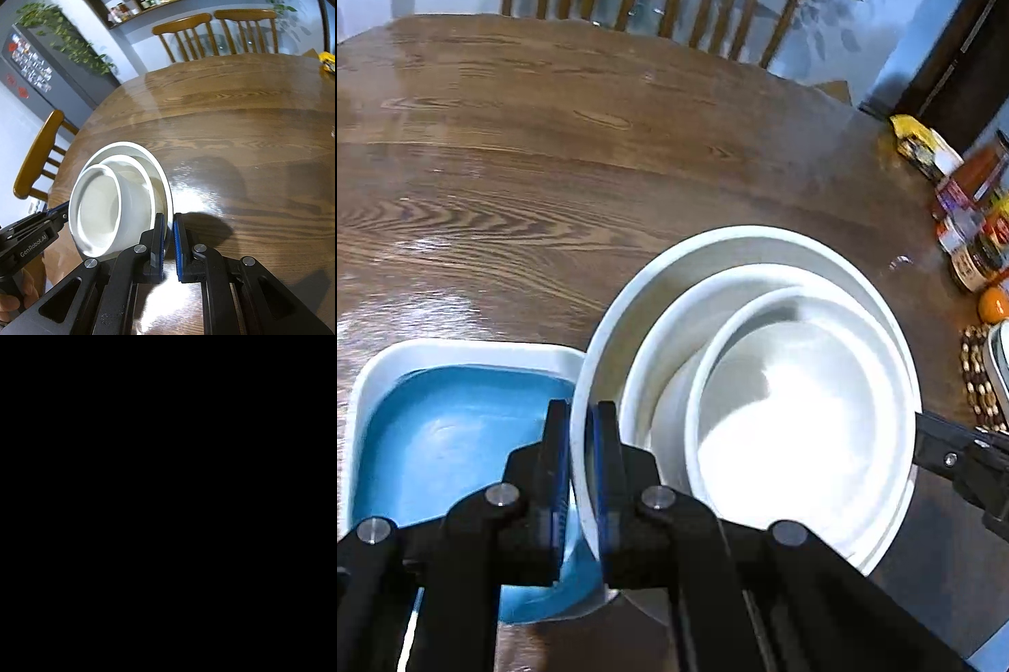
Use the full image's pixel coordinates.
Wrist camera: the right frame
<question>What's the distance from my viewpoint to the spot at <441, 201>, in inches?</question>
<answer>10.6 inches</answer>
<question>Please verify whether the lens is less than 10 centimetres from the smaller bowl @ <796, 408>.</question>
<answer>No</answer>
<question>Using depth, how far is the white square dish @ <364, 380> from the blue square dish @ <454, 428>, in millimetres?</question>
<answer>55 millimetres</answer>
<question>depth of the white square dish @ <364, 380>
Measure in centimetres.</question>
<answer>17.4 centimetres</answer>
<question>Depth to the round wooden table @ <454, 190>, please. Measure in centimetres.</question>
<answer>27.8 centimetres</answer>
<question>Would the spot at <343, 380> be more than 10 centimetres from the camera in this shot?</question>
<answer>Yes</answer>
